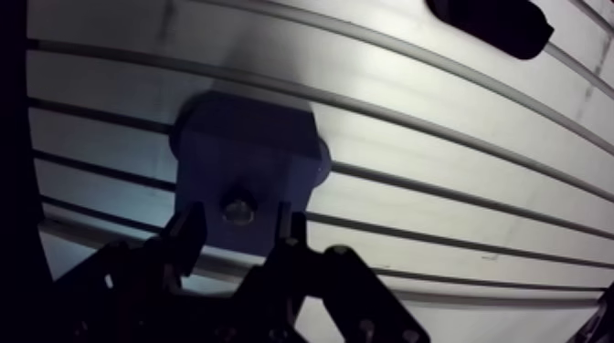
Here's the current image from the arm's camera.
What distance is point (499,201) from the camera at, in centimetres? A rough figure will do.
I'd say 29 centimetres.
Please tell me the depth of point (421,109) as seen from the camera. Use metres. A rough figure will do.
Point (421,109) sits about 0.24 metres away.
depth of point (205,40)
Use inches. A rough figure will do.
8 inches.
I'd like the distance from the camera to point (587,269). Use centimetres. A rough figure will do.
I'd say 36 centimetres.
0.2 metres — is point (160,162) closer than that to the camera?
No
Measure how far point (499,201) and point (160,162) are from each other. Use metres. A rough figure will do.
About 0.30 metres, straight-line.
